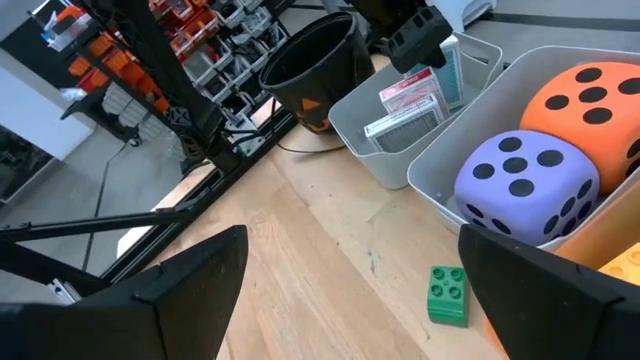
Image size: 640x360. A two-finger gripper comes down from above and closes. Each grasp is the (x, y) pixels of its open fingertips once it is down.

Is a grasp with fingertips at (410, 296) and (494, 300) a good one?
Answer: Yes

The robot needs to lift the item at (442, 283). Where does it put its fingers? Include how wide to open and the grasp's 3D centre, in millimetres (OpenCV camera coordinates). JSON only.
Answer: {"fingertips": [[421, 293], [482, 300]], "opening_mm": 54, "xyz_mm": [119, 105, 295]}

